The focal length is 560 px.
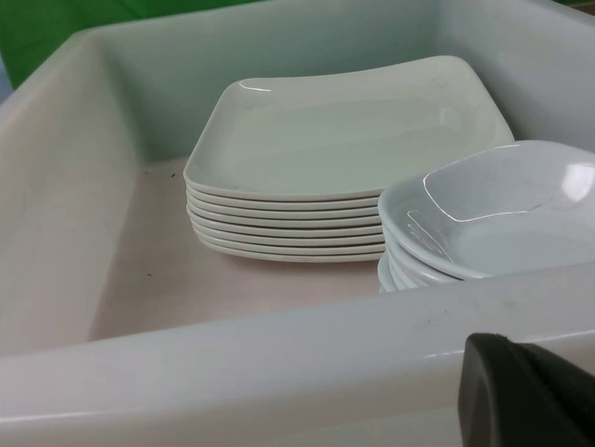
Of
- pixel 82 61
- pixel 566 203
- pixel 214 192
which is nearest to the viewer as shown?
pixel 566 203

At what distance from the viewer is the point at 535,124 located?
16.16 inches

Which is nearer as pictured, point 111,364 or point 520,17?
point 111,364

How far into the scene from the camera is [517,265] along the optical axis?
0.816 feet

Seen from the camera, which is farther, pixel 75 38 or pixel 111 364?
pixel 75 38

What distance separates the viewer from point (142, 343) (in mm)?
148

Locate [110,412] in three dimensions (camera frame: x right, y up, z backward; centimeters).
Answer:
(-4.4, -4.4, -13.1)

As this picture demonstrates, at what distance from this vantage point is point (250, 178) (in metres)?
0.40

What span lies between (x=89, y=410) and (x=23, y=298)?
20.4 centimetres

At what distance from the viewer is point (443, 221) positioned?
0.27m

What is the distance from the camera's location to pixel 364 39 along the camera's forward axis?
0.58m

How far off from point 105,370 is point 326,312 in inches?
2.31

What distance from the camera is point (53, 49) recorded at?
582mm

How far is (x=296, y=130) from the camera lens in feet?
1.52

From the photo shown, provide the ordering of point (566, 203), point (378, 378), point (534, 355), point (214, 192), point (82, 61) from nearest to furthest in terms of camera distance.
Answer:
point (534, 355), point (378, 378), point (566, 203), point (214, 192), point (82, 61)

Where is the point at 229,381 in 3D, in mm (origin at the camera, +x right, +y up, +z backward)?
(-16, -38, -134)

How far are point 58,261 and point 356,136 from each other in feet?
0.77

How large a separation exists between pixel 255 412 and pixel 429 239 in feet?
0.47

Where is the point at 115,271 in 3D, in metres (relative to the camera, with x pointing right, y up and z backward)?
(-0.142, -0.038, -0.437)

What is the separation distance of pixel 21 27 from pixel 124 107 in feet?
0.42

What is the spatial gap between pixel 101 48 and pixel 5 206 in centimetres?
29.4

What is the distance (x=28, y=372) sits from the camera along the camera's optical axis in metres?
0.14

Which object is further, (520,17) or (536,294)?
(520,17)
